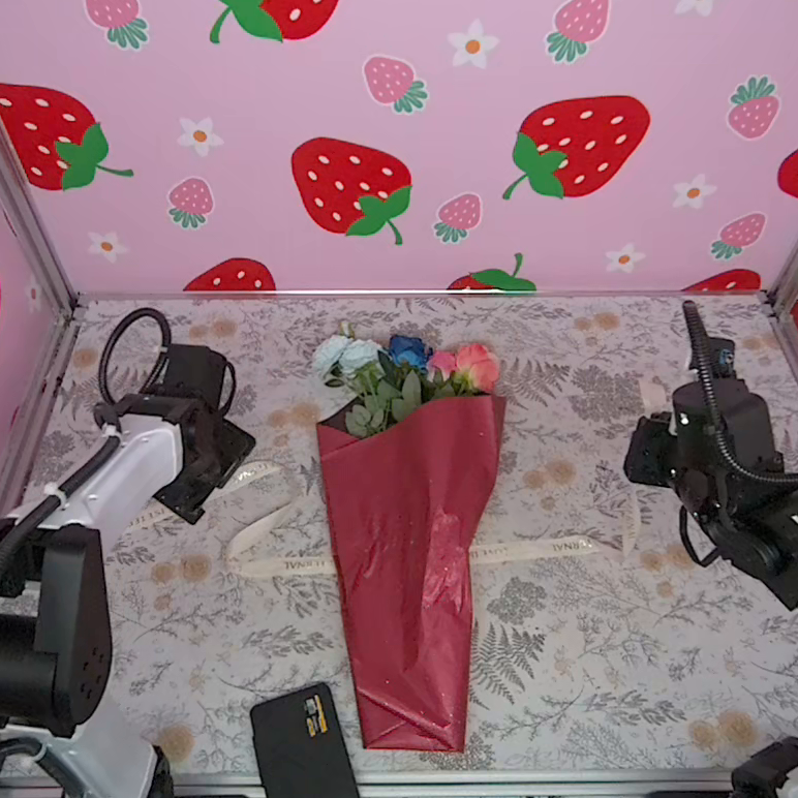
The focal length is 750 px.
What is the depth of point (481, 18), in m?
0.940
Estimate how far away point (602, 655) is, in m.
0.872
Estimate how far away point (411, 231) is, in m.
1.194
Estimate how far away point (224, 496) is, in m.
1.007
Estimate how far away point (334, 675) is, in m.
0.859
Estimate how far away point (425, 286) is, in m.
1.272
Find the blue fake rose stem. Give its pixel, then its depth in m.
(410, 350), 1.080 m
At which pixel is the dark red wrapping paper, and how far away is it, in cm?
(411, 498), 92.8 cm
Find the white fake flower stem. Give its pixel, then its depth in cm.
(343, 355), 108.9 cm
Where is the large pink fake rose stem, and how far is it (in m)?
(478, 368), 1.094 m
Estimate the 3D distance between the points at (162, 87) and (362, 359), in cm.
45.0
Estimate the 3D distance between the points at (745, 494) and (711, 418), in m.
0.064
